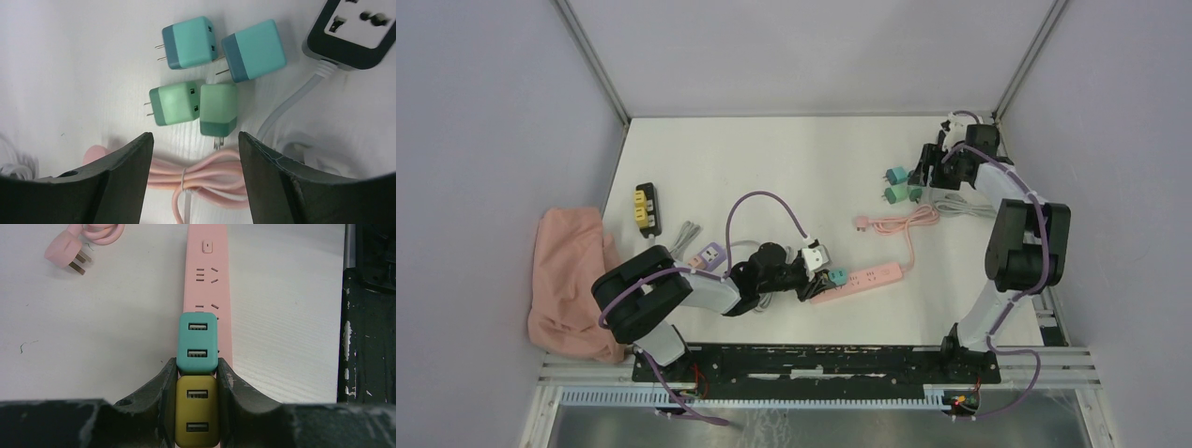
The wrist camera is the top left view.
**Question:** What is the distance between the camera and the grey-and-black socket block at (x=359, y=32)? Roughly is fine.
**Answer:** 13cm

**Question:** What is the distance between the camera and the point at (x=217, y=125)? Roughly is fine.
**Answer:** 18cm

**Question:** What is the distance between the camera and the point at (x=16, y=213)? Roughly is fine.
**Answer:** 4cm

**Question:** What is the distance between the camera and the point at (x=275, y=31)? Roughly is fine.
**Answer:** 16cm

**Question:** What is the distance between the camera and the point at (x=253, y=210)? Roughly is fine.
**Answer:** 11cm

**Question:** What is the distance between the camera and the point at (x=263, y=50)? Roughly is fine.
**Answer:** 16cm

